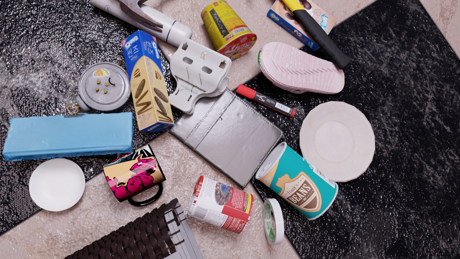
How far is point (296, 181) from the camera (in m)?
0.66
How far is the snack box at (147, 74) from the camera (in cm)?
68.5
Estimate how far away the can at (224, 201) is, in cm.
68.2
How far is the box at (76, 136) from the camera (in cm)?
65.6
